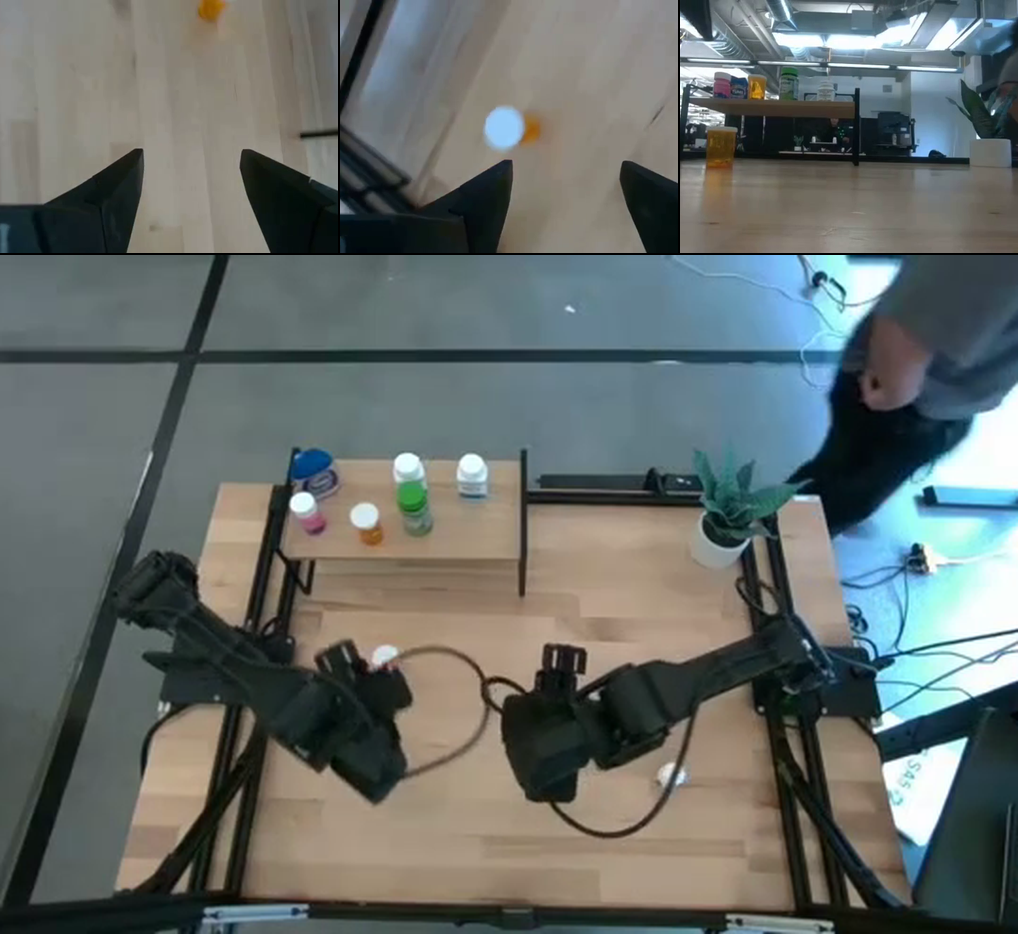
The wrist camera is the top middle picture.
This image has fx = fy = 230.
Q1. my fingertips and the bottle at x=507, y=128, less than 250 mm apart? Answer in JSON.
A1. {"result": true}

